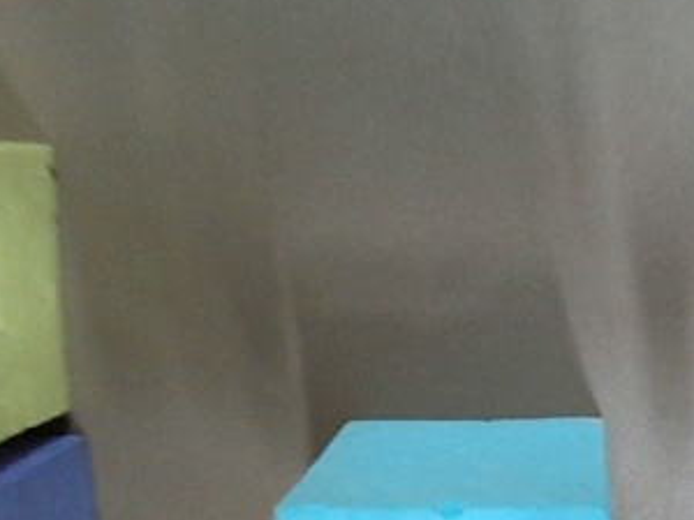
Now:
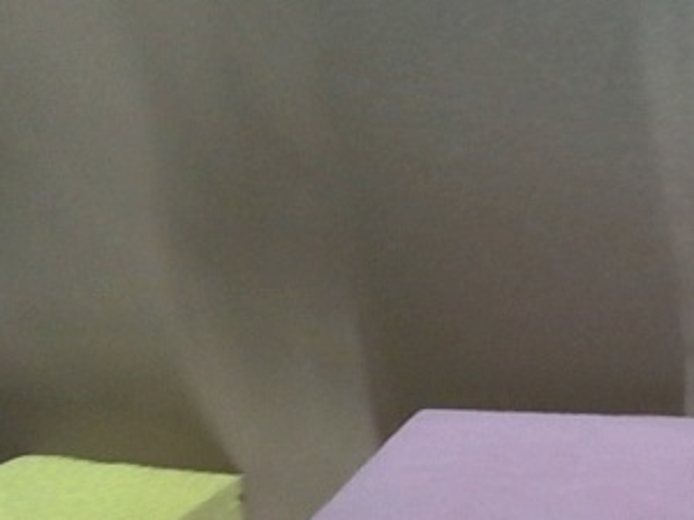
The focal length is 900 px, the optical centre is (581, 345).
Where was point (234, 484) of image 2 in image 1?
[43, 151]
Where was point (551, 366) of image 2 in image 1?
[379, 5]
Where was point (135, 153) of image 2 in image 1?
out of view
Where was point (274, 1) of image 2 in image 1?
out of view
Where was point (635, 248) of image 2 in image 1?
out of view
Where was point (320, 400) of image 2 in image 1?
[136, 56]
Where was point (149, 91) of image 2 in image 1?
out of view
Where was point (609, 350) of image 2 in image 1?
out of view
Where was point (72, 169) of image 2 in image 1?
out of view
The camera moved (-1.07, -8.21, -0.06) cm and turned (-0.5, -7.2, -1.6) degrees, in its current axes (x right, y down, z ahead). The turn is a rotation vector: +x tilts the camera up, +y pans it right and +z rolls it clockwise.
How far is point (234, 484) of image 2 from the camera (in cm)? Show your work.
Match in image 1: (43, 151)
Lens distortion: small
Without the rotation = (43, 151) rotated by (0.5, 7.2, 1.6) degrees = (191, 143)
Shift in y = 143 − 484 = -341 px
Pixels from centre = 143 − 345 = -202 px
Depth = (focal length × move down − pixels from centre × move ahead) ÷ shift = (900 × (-8.21) − (-202) × (-0.06)) ÷ (-341) = (-7389 − 12.12) ÷ (-341) = -7401.12 ÷ (-341) = 21.7 cm
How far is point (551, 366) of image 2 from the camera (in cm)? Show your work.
Match in image 1: (379, 5)
Lens distortion: small
Without the rotation = (379, 5) rotated by (0.5, 7.2, 1.6) degrees = (504, -1)
Shift in y = -1 − 366 = -367 px
Pixels from centre = -1 − 345 = -346 px
Depth = (focal length × move down − pixels from centre × move ahead) ÷ shift = (900 × (-8.21) − (-346) × (-0.06)) ÷ (-367) = (-7389 − 20.76) ÷ (-367) = -7409.76 ÷ (-367) = 20.2 cm
